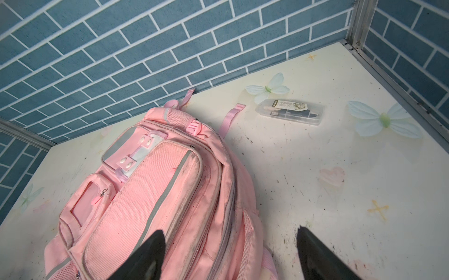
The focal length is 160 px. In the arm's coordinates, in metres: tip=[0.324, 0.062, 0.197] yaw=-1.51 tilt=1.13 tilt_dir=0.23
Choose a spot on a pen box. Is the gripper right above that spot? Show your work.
Pen box: at (290, 112)
Where the gripper would land: (268, 256)
Error right in the image ≈ 0.087 m
Error up in the image ≈ 0.238 m
Image right, in the arm's axes = (cos(yaw), sin(yaw)) = (cos(-1.51), sin(-1.51)) = (0.061, -0.998)
Image up, in the arm's axes = (-sin(yaw), cos(yaw)) = (0.998, 0.061)
Move = error right × image right + error up × image up = 0.087 × (0.061, -0.998) + 0.238 × (0.998, 0.061) = (0.243, -0.072) m
Goal = tip + move = (0.324, 0.062) + (0.243, -0.072) = (0.567, -0.010) m
Length of the move = √(0.243² + (-0.072)²) = 0.253 m
Lined up (within 0.02 m)? 0.253 ≥ 0.02, so no
